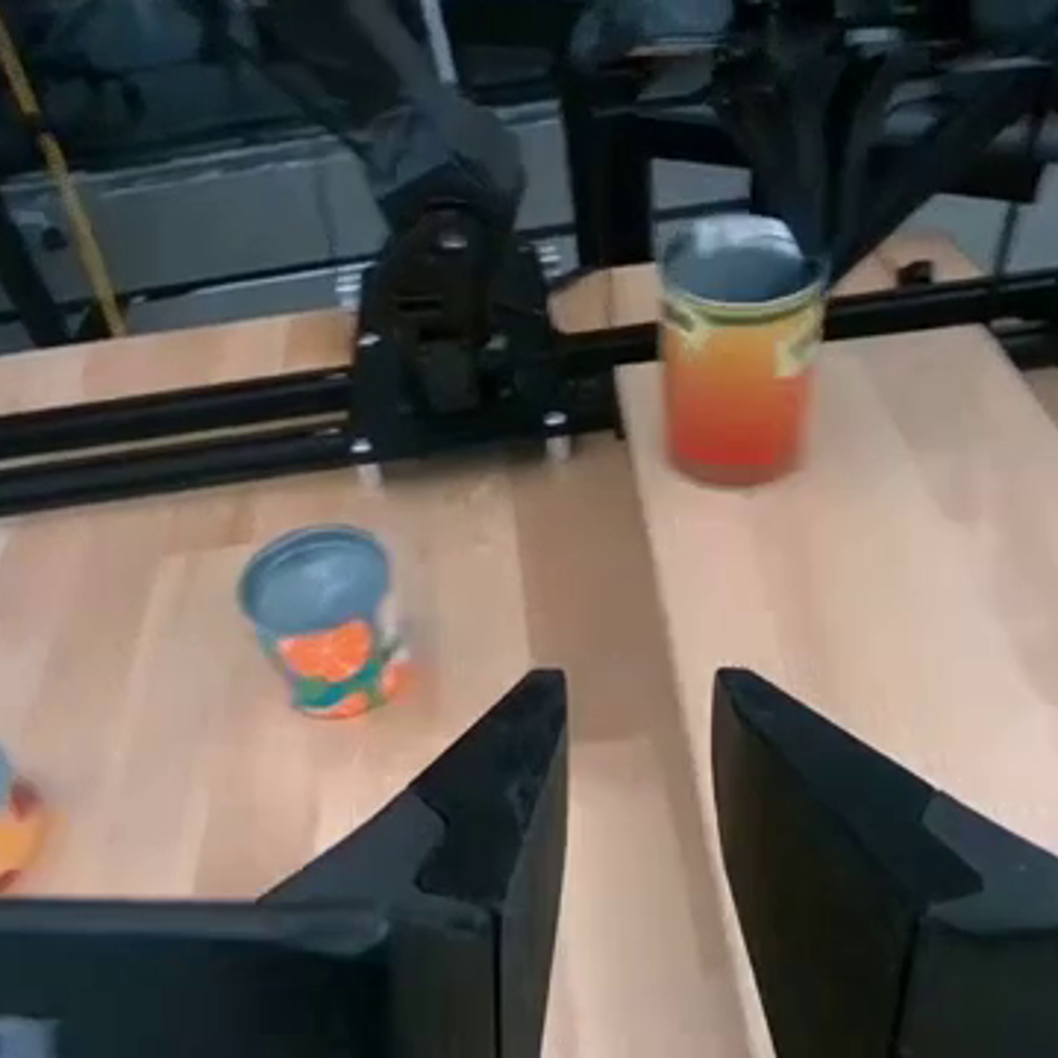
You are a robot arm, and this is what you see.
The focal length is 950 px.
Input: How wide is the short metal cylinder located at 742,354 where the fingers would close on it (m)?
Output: ~0.064 m.
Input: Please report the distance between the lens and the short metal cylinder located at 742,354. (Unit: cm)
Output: ~38.1 cm.
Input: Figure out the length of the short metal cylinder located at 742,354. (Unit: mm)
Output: ~113 mm.
